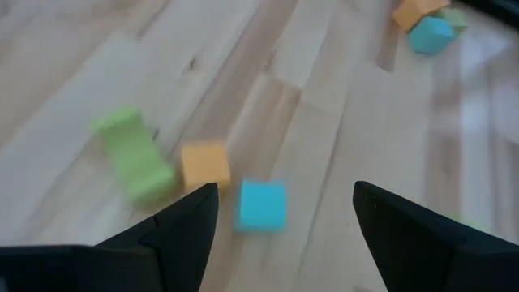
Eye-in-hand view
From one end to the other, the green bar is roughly 0.063 m.
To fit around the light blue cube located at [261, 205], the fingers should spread 0.031 m.
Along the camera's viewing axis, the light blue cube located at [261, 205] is 0.167 m out.
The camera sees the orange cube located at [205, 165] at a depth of 0.169 m.
